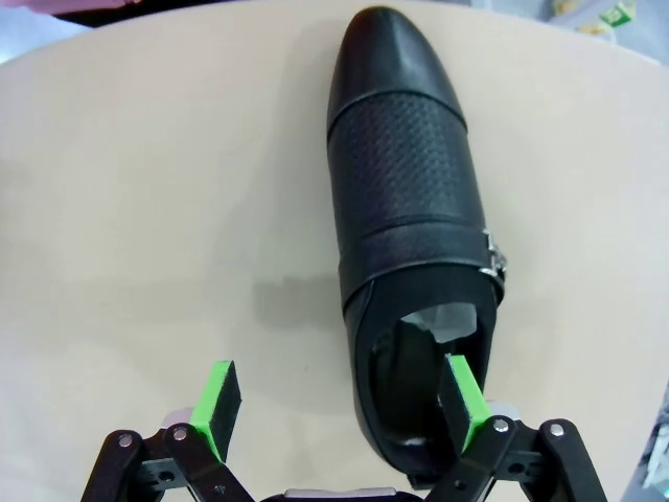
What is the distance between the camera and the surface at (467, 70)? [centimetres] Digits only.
22.5
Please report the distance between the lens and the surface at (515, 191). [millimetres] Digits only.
240
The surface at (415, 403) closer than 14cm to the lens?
Nope.
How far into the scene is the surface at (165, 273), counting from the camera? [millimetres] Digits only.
240
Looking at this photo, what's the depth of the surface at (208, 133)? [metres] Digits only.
0.227
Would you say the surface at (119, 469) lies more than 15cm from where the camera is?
Nope.
